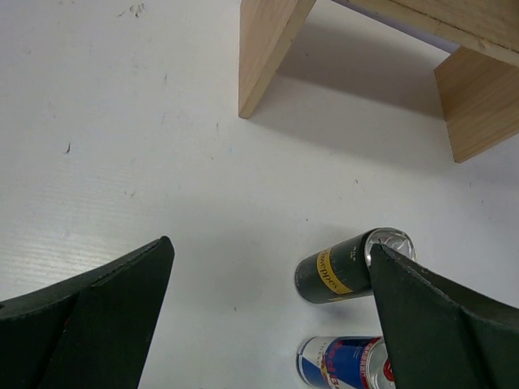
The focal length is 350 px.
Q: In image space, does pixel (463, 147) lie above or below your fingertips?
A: In the photo, pixel (463, 147) is above the fingertips.
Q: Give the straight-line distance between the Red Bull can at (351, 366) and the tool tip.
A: My estimate: 19.0 cm.
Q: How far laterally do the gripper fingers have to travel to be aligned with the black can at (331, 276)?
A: Roughly 5.0 cm to the right.
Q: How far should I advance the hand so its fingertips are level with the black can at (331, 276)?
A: 8.0 cm.
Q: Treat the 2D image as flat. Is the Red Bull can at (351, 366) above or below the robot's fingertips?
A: In the 2D image, the Red Bull can at (351, 366) is below the robot's fingertips.
